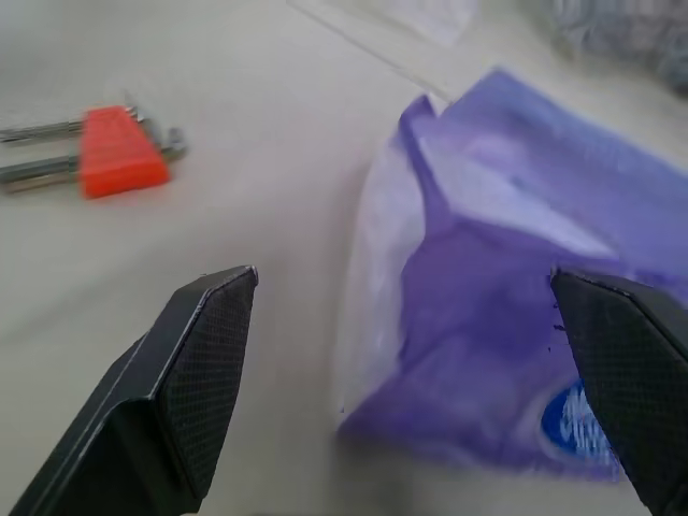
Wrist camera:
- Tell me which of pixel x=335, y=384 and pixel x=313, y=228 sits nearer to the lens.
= pixel x=335, y=384
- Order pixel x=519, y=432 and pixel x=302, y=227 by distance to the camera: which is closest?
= pixel x=519, y=432
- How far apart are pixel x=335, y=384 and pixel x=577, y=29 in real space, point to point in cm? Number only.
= 35
